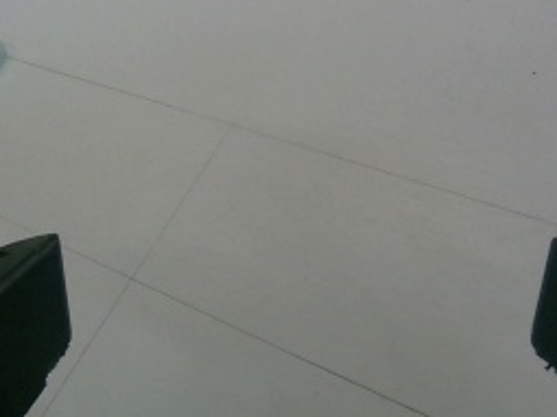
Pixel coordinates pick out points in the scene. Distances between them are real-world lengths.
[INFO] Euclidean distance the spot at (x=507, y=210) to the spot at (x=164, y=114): 17.2 cm.
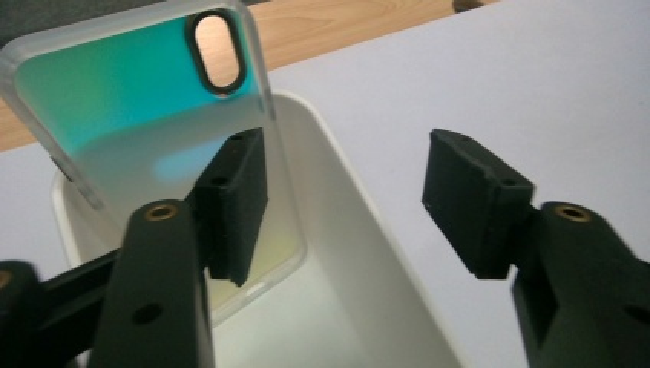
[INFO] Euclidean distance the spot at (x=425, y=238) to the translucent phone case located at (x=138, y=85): 19.0 cm.
